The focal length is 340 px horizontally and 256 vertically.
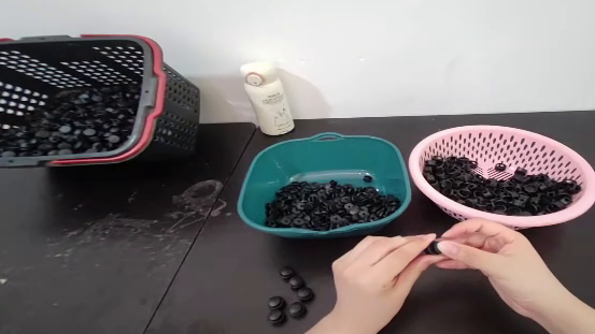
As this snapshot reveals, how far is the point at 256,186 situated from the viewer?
491 millimetres

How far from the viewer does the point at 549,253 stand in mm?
393

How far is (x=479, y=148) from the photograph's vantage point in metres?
0.514

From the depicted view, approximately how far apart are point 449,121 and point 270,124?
37.7 cm

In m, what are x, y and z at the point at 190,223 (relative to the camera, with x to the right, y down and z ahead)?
(-0.150, 0.107, 0.546)

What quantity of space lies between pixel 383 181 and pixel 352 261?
9.63 inches

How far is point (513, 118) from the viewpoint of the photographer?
0.635 metres

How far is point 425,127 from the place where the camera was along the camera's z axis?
71.1 cm

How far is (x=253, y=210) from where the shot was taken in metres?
0.467

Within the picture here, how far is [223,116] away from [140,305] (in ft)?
1.505

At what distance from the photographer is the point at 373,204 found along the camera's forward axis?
0.459 metres

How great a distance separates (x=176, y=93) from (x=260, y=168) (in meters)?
0.239

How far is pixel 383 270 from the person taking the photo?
0.304 meters

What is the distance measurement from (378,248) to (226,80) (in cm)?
57.8

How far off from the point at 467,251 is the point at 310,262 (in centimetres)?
21.5

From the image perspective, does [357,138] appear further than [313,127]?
No

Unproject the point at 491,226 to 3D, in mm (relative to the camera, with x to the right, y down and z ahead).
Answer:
(186, 78, 306)

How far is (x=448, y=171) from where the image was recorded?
480 mm

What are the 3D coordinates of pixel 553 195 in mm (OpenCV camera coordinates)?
(332, 53, 398)
